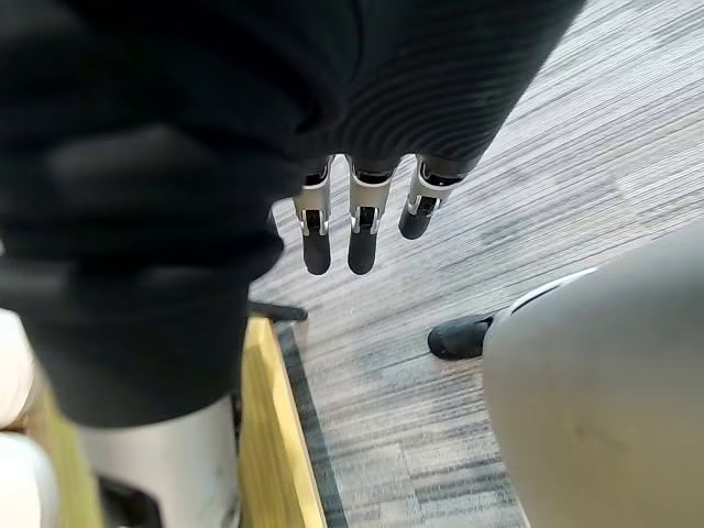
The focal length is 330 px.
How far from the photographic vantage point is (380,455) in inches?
21.70

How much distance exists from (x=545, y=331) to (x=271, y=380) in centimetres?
50.8

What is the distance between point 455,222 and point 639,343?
0.50 m

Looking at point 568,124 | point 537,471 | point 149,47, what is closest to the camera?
point 149,47

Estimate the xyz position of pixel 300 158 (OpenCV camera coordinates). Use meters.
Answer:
(-0.008, -0.022, 0.062)

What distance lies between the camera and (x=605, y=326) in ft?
0.25

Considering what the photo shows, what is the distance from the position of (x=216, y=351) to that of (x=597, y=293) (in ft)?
0.28

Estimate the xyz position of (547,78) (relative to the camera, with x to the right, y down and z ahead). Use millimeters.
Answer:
(318, -309, 512)

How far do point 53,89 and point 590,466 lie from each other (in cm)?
11.8

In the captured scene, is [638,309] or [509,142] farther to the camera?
[509,142]

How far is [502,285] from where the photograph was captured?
50.7cm

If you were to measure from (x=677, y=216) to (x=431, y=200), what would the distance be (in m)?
0.49

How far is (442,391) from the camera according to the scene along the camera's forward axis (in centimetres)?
52.4

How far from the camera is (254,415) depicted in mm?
538

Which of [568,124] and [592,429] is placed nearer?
[592,429]

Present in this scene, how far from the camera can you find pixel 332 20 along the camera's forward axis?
1.57 inches

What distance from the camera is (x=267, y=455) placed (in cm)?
52.1

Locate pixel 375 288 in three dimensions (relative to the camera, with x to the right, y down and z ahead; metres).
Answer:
(0.058, 0.021, 0.587)

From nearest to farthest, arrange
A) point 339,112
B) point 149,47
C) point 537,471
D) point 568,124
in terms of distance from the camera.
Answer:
point 149,47, point 339,112, point 537,471, point 568,124

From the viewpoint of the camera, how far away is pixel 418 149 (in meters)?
0.09

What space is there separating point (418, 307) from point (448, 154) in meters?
0.48

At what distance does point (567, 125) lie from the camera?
49.4cm
